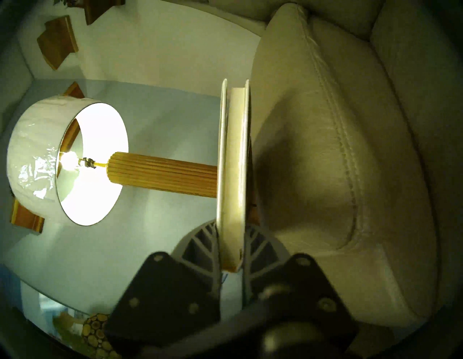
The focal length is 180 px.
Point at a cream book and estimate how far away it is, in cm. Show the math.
Position in the image: (233, 129)
Edges: (229, 271), (236, 87)
Apparent size = sqrt((236 - 229)^2 + (271 - 87)^2) = 184 px
Physical size: about 12.5 cm
Distance = focal length * physical size / apparent size = 180 * 12.5 / 184 = 12.2 cm
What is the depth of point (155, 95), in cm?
121.9
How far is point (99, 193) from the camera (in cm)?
75.2
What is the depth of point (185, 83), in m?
1.209
